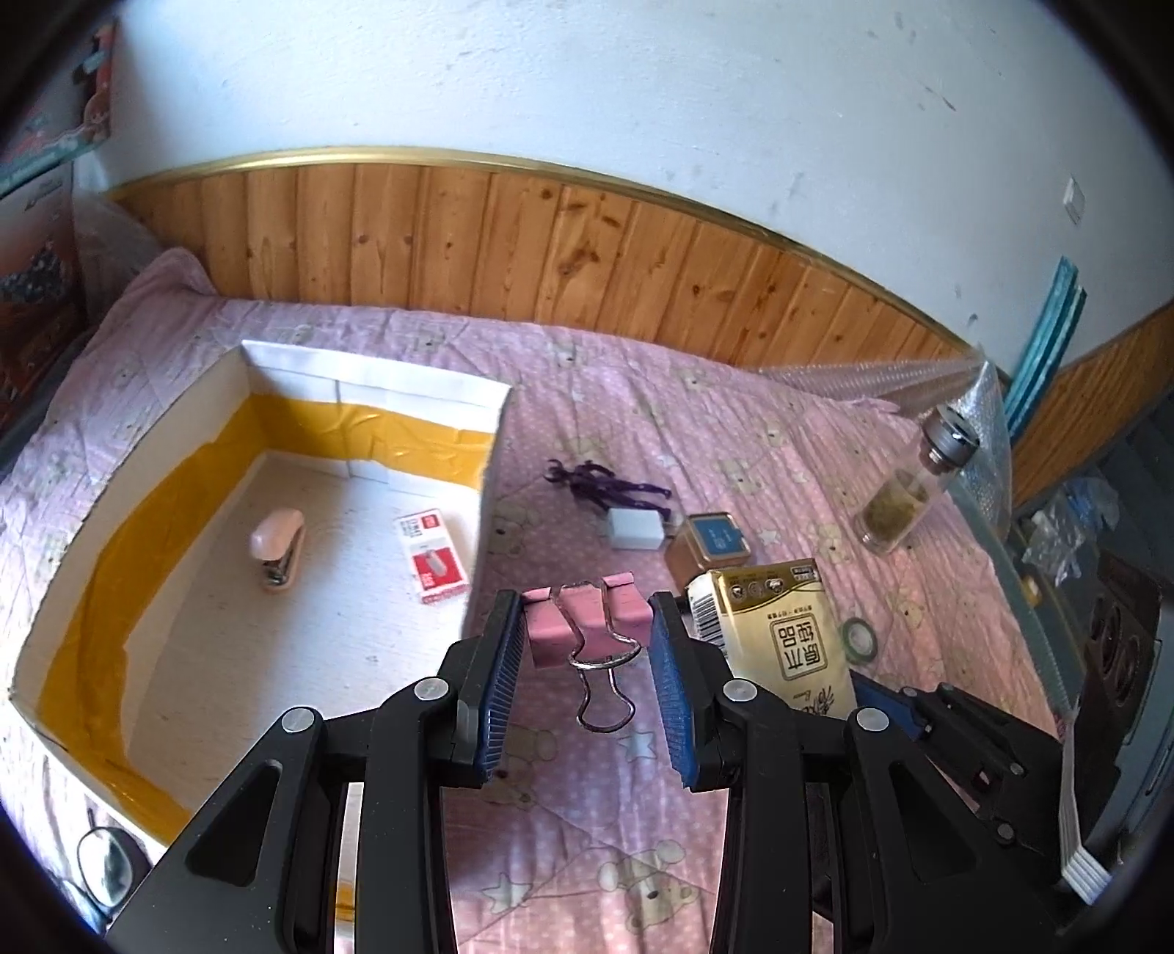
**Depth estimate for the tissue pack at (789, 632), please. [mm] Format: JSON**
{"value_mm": 147}

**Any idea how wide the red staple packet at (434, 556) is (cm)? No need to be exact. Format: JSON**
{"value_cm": 3}

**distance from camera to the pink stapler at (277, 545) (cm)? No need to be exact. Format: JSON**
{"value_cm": 26}

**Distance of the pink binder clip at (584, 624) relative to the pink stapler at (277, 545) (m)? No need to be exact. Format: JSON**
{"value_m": 0.25}

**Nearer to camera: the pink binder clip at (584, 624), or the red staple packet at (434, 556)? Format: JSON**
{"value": "pink binder clip"}

